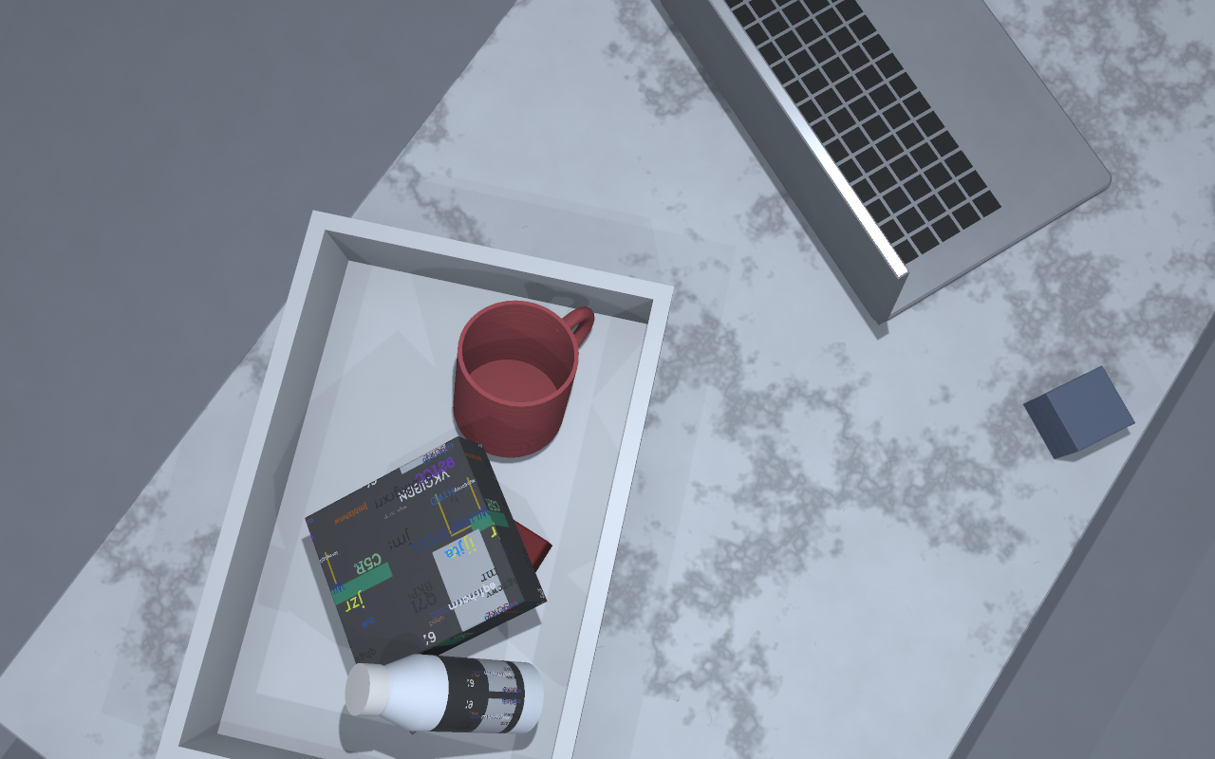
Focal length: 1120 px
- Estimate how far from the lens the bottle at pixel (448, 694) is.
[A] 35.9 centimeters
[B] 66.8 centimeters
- B
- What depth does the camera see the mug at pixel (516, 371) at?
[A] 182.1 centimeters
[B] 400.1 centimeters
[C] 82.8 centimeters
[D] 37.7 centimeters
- C
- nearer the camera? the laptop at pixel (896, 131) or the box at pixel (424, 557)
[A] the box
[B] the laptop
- A
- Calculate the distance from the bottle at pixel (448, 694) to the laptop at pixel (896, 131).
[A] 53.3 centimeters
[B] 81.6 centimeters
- A
